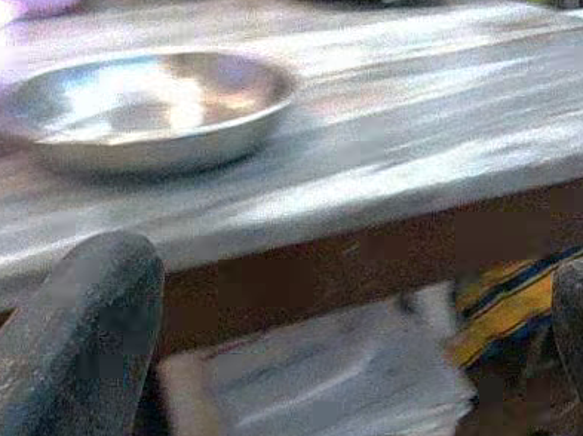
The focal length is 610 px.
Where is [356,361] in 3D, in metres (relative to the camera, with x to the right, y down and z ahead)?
(0.089, 0.196, 0.815)

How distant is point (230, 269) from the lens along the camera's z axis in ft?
0.94

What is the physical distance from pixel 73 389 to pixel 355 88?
0.37 metres

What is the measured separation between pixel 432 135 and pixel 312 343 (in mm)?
556

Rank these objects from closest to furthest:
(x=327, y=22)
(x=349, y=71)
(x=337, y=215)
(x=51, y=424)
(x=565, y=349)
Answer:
(x=51, y=424) → (x=565, y=349) → (x=337, y=215) → (x=349, y=71) → (x=327, y=22)

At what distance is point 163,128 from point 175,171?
7.1 centimetres

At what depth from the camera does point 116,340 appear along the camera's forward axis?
8.0 centimetres

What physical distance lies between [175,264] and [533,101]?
10.37 inches

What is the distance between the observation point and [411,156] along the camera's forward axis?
0.31m

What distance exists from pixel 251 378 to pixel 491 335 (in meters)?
0.38

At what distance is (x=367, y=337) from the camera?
0.85 meters

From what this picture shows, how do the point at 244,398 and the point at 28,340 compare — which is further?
the point at 244,398

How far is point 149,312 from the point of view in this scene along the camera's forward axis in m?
0.09

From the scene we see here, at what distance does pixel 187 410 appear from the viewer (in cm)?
91.9

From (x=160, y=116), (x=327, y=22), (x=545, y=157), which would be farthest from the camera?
(x=327, y=22)

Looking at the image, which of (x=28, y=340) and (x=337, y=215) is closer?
(x=28, y=340)

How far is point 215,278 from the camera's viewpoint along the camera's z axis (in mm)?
287

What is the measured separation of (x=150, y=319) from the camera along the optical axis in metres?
0.10

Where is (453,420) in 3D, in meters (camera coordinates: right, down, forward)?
(0.216, 0.272, 0.792)

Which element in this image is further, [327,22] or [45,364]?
[327,22]

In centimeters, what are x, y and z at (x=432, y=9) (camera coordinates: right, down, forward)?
(15.3, -22.6, 65.4)

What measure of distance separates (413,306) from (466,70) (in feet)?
1.80

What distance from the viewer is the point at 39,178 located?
0.29 meters
